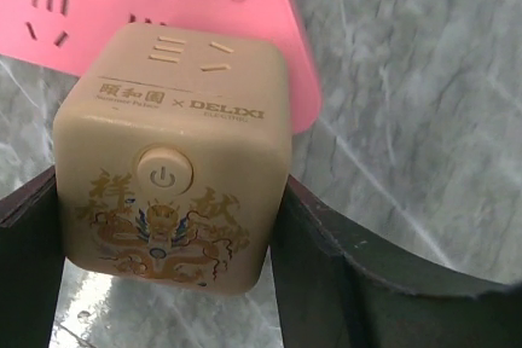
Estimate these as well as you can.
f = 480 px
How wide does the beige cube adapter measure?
Around 5.5 cm.
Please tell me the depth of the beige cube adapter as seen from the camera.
Around 10.5 cm.
